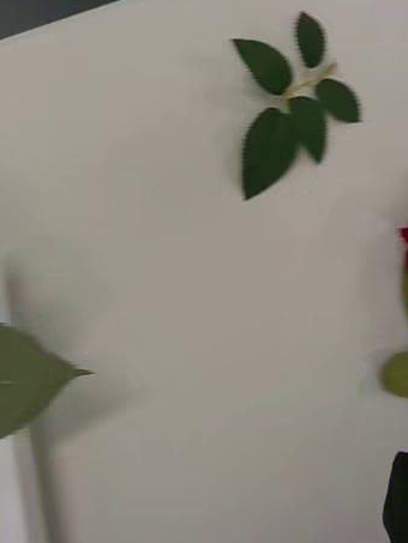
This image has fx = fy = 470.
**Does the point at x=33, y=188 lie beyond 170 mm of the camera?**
Yes.

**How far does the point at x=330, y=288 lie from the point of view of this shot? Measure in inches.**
13.9 in.

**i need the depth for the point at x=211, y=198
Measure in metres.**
0.363 m.

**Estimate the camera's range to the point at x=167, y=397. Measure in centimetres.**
32.9 cm.

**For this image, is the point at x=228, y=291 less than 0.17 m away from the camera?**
No.

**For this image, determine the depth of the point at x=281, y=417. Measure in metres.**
0.331 m.

